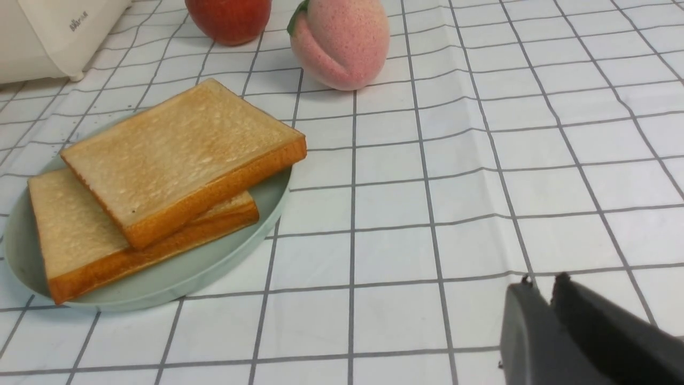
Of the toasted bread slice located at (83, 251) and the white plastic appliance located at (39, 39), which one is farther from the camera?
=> The white plastic appliance
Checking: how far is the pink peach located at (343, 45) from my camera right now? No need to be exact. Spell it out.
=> Thirty-five centimetres
